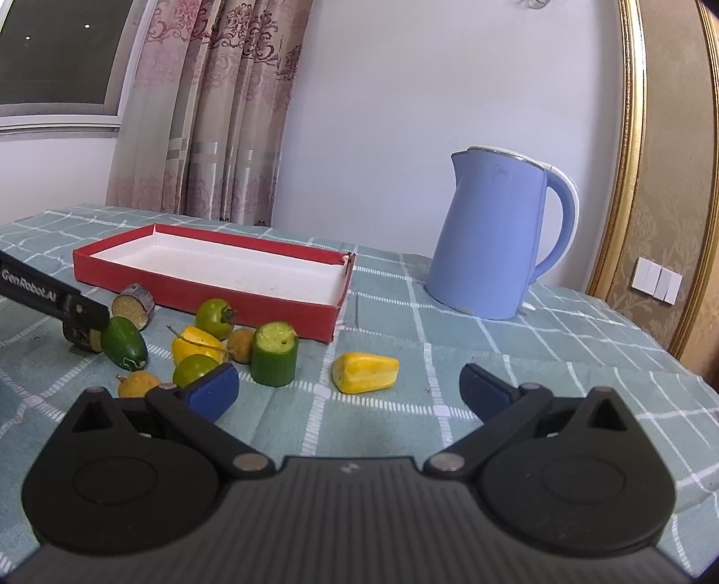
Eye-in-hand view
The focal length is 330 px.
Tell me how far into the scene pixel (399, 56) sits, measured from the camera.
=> Estimated at 41.6 inches.
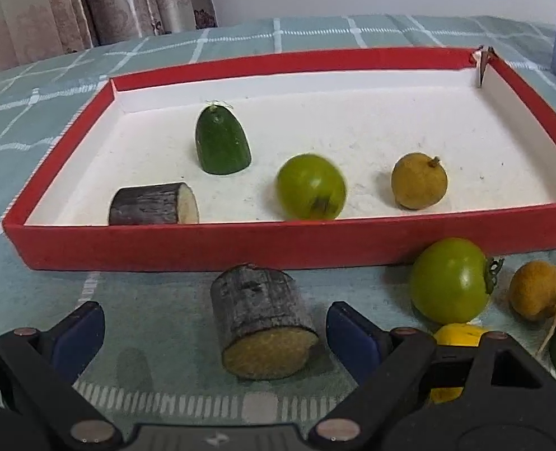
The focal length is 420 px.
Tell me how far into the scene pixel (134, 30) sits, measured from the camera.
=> Estimated at 30.4 inches.
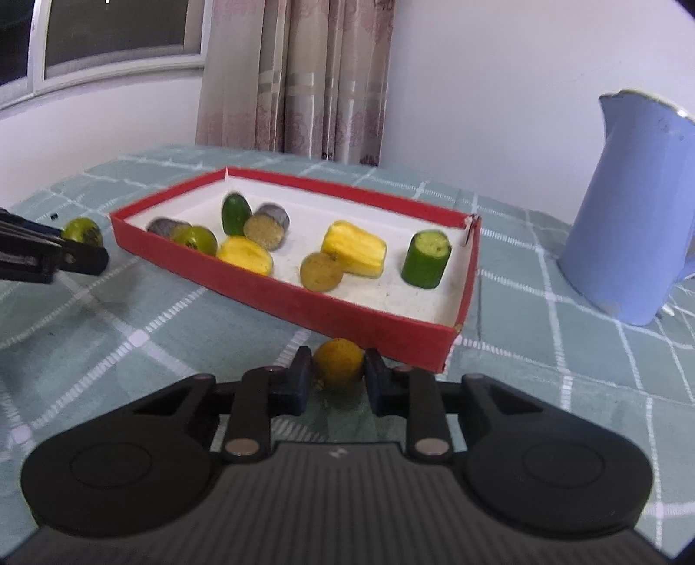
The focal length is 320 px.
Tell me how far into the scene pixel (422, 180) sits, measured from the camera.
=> Estimated at 20.8 inches.
